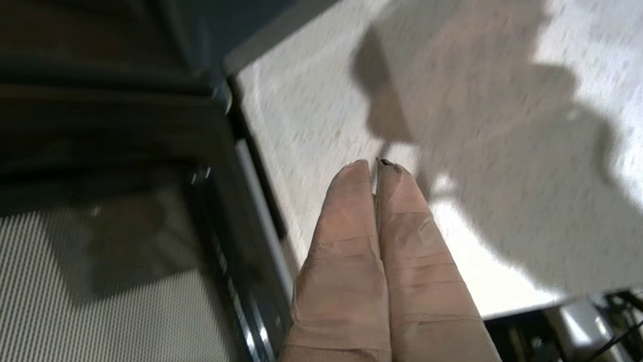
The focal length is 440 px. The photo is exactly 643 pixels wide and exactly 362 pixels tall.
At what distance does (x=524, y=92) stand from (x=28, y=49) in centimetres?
27.6

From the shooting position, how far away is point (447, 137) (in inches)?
10.66

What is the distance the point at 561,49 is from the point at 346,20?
0.13 metres

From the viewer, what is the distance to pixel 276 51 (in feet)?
1.03

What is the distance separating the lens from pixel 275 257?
1.138 ft

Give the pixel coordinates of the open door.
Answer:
(63, 294)

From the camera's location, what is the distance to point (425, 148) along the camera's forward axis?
0.28 meters

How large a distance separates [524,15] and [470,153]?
0.08m

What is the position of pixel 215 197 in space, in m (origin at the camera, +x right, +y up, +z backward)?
(-0.087, -0.014, -0.359)

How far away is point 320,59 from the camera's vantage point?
0.30 metres

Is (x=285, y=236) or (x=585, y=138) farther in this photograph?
(x=285, y=236)

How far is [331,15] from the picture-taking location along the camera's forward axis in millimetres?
293

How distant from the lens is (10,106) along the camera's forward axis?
0.23 m

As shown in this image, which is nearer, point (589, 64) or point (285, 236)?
point (589, 64)

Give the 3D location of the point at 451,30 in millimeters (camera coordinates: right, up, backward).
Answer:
(77, 89, -259)

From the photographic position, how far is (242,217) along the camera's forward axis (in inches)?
13.89

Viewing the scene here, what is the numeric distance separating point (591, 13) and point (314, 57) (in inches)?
6.48
